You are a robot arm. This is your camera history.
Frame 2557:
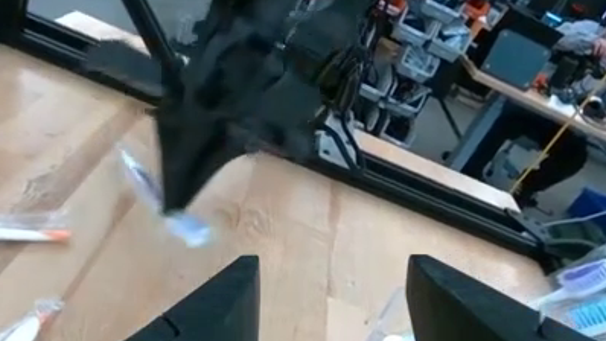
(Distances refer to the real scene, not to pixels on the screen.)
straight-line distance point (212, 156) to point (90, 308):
13.4 cm
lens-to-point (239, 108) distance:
33.7 cm
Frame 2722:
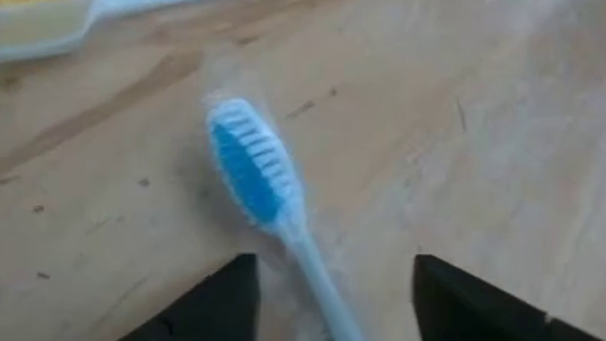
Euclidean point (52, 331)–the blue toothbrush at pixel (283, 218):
4.5 cm
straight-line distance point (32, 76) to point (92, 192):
2.4 cm
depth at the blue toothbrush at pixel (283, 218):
9.8 cm
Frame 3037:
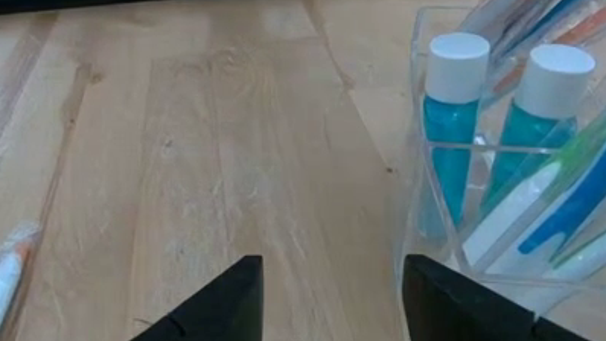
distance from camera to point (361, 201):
26.5 cm
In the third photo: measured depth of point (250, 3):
48.5 cm
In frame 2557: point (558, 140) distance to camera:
250.2 cm
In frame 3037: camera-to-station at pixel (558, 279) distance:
14.7 cm
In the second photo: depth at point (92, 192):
8.8 cm
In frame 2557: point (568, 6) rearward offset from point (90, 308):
392.8 cm
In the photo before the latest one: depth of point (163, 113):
9.8 cm
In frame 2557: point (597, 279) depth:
26.5 cm
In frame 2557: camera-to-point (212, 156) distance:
36.2 cm
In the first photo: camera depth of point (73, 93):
53.1 cm
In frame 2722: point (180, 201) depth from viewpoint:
9.7 cm
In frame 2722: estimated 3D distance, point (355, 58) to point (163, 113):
5.5 cm
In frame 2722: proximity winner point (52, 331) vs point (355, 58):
Point (52, 331)
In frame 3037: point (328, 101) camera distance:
34.4 cm
